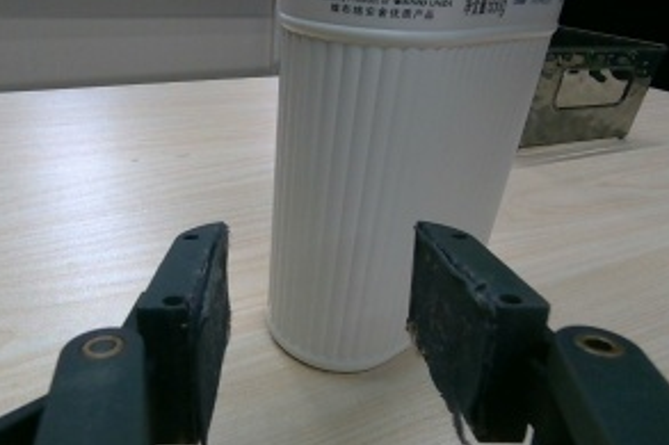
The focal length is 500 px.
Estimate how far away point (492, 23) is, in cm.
12.5
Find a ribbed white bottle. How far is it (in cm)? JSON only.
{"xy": [405, 170], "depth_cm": 14.1}
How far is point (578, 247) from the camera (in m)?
0.27
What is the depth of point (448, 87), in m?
0.13
